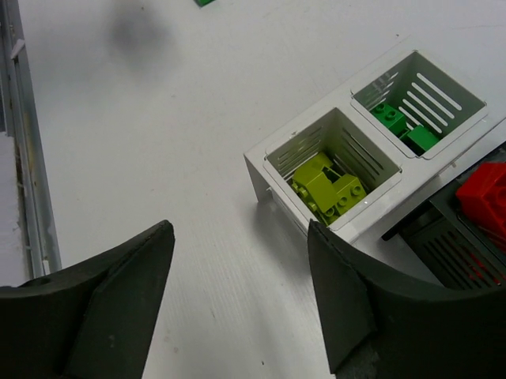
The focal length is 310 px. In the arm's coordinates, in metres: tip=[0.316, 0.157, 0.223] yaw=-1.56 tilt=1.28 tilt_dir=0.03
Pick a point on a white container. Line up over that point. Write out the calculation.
White container: at (337, 126)
Where the gripper would land: (264, 281)
Gap right in the picture ~ 0.073 m
Gap up in the picture ~ 0.120 m
Picture right, in the arm's axes = (cos(yaw), sin(yaw)) = (cos(-1.56), sin(-1.56)) = (0.011, -1.000)
Picture up, in the arm's axes = (-sin(yaw), cos(yaw)) = (1.000, 0.011)
Move = gap right * picture right + gap up * picture up = 0.073 * (0.011, -1.000) + 0.120 * (1.000, 0.011) = (0.121, -0.072) m
Target = tip + move = (0.316, 0.157) + (0.121, -0.072) = (0.437, 0.085) m
Distance to move = sqrt(0.121**2 + (-0.072)**2) = 0.141 m
Lined up already (within 0.02 m)? 0.141 >= 0.02, so no
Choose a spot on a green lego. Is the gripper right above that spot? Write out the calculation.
Green lego: at (390, 118)
Where the gripper would land: (264, 281)
Gap right in the picture ~ 0.132 m
Gap up in the picture ~ 0.145 m
Picture right, in the arm's axes = (cos(yaw), sin(yaw)) = (cos(-1.56), sin(-1.56)) = (0.011, -1.000)
Picture up, in the arm's axes = (-sin(yaw), cos(yaw)) = (1.000, 0.011)
Move = gap right * picture right + gap up * picture up = 0.132 * (0.011, -1.000) + 0.145 * (1.000, 0.011) = (0.146, -0.130) m
Target = tip + move = (0.316, 0.157) + (0.146, -0.130) = (0.462, 0.027) m
Distance to move = sqrt(0.146**2 + (-0.130)**2) = 0.195 m
Lined up (within 0.02 m)? 0.195 >= 0.02, so no
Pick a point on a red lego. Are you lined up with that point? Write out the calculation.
Red lego: at (482, 195)
Where the gripper would land: (264, 281)
Gap right in the picture ~ 0.146 m
Gap up in the picture ~ 0.031 m
Picture right, in the arm's axes = (cos(yaw), sin(yaw)) = (cos(-1.56), sin(-1.56)) = (0.011, -1.000)
Picture up, in the arm's axes = (-sin(yaw), cos(yaw)) = (1.000, 0.011)
Move = gap right * picture right + gap up * picture up = 0.146 * (0.011, -1.000) + 0.031 * (1.000, 0.011) = (0.033, -0.146) m
Target = tip + move = (0.316, 0.157) + (0.033, -0.146) = (0.349, 0.011) m
Distance to move = sqrt(0.033**2 + (-0.146)**2) = 0.150 m
Lined up (within 0.02 m)? 0.150 >= 0.02, so no
